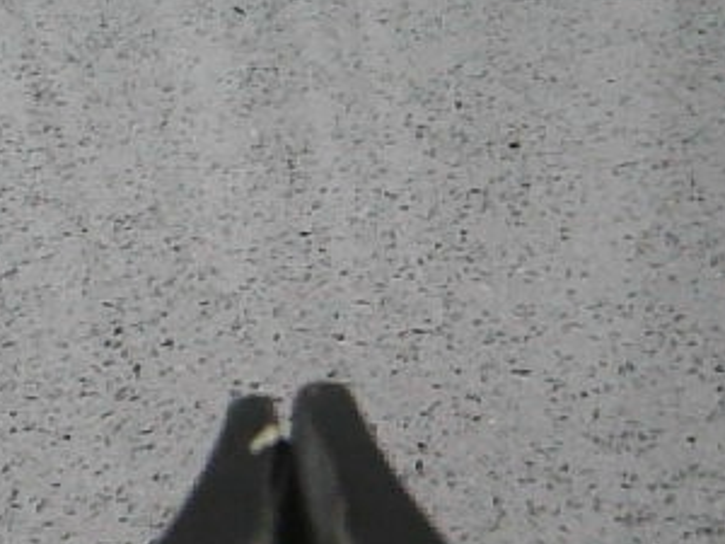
From the camera, how far is the spot at <158, 230>? [cm] No need to be exact.
35cm
From the camera, how far is the spot at <172, 187>? [cm] No need to be exact.
36cm
From the camera, how far is the spot at <627, 255>? [cm] No need to be exact.
33cm
From the camera, how far is the spot at <412, 211>? [cm] No need to be exact.
35cm
From the camera, how far is the spot at <486, 472>? [cm] No need to be exact.
28cm
From the camera, how far is the spot at <54, 433>? [cm] No need to be exact.
30cm
Give the 3D distance separating the spot at <158, 230> and the spot at <627, 255>. [cm] No need to be exact.
13cm
depth of the spot at <182, 303>
[cm] No need to be exact.
33cm
